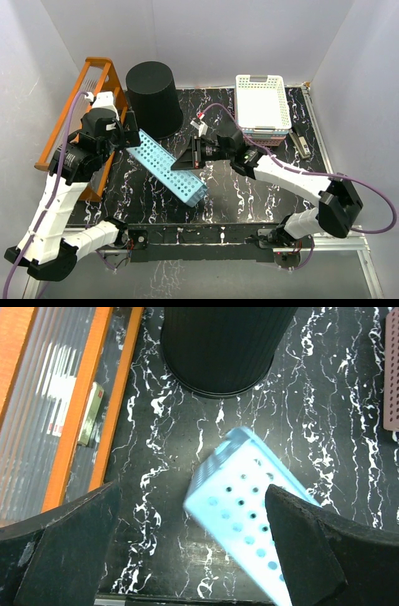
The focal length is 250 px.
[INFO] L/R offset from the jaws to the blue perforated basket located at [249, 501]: Right 4.7 centimeters
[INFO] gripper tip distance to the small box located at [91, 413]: 35.9 centimeters
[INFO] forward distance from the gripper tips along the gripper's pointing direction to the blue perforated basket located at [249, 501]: 2.3 centimeters
